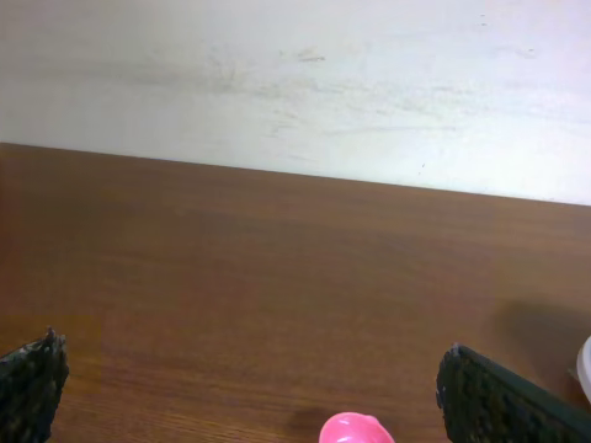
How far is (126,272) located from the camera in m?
0.38

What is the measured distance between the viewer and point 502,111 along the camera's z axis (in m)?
0.57

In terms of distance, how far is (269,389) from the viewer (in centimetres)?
28.5

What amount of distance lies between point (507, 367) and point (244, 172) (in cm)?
42.1

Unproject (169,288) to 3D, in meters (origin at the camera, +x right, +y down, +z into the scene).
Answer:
(-0.119, 0.063, 0.366)

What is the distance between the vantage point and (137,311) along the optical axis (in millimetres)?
334

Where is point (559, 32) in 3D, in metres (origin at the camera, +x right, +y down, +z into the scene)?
(0.321, -0.232, 0.517)

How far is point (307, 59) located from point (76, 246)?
379mm

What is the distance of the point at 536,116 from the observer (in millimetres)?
566

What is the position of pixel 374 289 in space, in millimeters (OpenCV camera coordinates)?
(76, 67, 399)

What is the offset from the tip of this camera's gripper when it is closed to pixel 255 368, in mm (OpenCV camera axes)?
(-21, 77, 205)

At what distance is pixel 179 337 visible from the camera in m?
0.32

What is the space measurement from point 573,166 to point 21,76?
0.83 metres

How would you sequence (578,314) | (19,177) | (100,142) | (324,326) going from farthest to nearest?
(100,142)
(19,177)
(578,314)
(324,326)

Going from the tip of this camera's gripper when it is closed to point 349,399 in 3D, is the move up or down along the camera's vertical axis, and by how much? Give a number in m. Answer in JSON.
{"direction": "down", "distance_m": 0.092}

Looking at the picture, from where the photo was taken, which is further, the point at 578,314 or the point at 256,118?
the point at 256,118

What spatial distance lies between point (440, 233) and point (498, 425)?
45.1 centimetres

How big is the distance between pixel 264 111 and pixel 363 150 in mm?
159

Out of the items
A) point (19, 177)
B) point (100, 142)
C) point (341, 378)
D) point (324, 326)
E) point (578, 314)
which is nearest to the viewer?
point (341, 378)

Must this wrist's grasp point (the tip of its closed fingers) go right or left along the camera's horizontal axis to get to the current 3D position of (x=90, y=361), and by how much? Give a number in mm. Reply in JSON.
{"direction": "left", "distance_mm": 144}

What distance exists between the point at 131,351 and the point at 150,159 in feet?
1.32

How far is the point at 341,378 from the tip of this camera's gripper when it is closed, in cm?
22.8

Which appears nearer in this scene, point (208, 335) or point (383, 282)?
point (208, 335)

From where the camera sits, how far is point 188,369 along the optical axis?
291 mm

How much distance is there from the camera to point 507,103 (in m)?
0.56

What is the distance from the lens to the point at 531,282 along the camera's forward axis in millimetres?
439

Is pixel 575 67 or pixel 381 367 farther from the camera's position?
pixel 575 67
